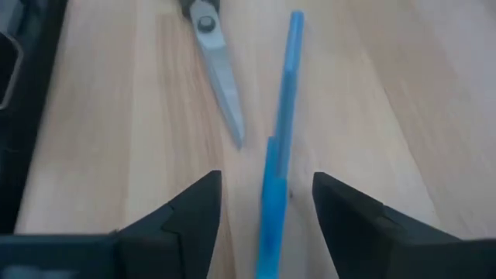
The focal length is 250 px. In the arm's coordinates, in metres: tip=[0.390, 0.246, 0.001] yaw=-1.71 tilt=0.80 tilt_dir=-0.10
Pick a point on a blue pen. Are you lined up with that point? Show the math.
Blue pen: at (277, 155)
Spot straight below the gripper: (272, 187)
Gap right in the picture: about 0.003 m
Gap up in the picture: about 0.017 m
Picture right, in the arm's axes = (cos(yaw), sin(yaw)) = (cos(-1.71), sin(-1.71)) = (-0.139, -0.990)
Picture up, in the arm's axes = (-sin(yaw), cos(yaw)) = (0.990, -0.139)
Move = gap right * picture right + gap up * picture up = 0.003 * (-0.139, -0.990) + 0.017 * (0.990, -0.139) = (0.016, -0.005) m
New position = tip + move = (0.390, 0.246) + (0.016, -0.005) = (0.406, 0.241) m
Distance to move = sqrt(0.016^2 + (-0.005)^2) = 0.017 m
Lined up (within 0.02 m)? 0.017 < 0.02, so yes
